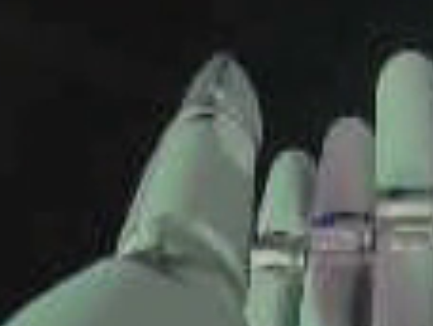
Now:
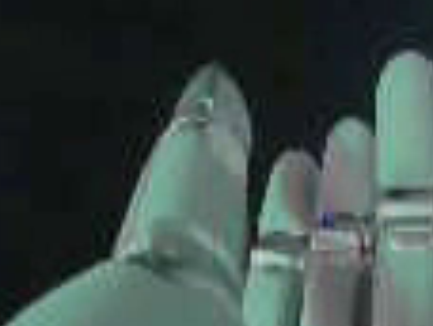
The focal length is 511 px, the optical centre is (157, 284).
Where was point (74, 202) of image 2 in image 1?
[87, 195]
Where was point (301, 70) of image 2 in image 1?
[316, 57]
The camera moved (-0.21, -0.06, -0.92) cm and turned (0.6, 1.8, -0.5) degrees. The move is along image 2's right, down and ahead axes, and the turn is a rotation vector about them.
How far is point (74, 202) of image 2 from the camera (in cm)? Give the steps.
Match in image 1: (87, 195)
Lens distortion: too large to triangulate
Depth ≈ 74.4 cm
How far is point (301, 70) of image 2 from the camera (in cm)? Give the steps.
Match in image 1: (316, 57)
Lens distortion: too large to triangulate
Depth ≈ 69.4 cm
